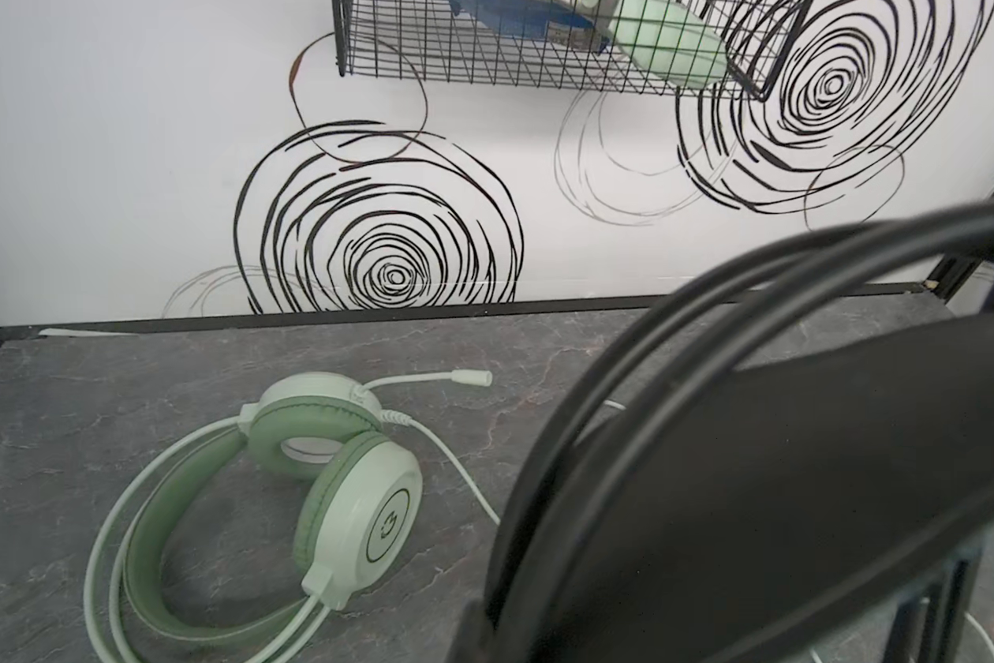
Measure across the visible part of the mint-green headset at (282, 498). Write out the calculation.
True size ≈ 16.8 cm
Opposite edges: (227, 418), (349, 596)
Size in pixels = √((349 − 227)² + (596 − 418)²) = 216 px
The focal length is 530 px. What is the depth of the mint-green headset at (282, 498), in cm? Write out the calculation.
Depth = focal length × true size / size in pixels = 530 × 16.8 / 216 = 41.2 cm
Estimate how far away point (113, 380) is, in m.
0.51
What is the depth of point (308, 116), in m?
0.49
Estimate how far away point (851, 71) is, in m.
0.54
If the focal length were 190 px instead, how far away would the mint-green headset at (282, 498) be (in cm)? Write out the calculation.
Depth = focal length × true size / size in pixels = 190 × 16.8 / 216 = 14.8 cm
